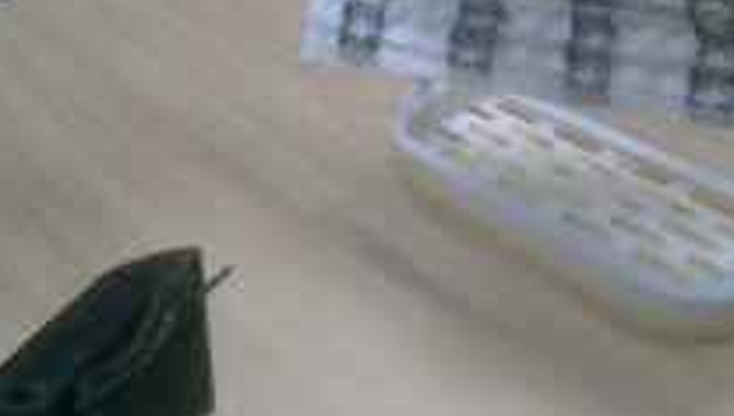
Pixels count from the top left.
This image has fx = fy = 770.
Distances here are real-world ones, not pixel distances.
Straight-line distance, the spot at pixel 396,262 to the spot at pixel 287,220: 5.5 centimeters.
In camera coordinates, the spot at pixel 552,170 has a depth of 30.1 centimeters.
In camera coordinates, the spot at pixel 411,269 has a depth of 29.3 centimeters.
Checking the spot at pixel 58,170 against the spot at pixel 396,262, the farther from the camera turns out to be the spot at pixel 58,170.
From the viewpoint of this photo, the spot at pixel 287,220 is 32.5 centimeters away.
The z-distance from the camera to the spot at pixel 29,163 is 38.7 centimeters.
The scene depth at the spot at pixel 464,178 is 28.8 centimeters.
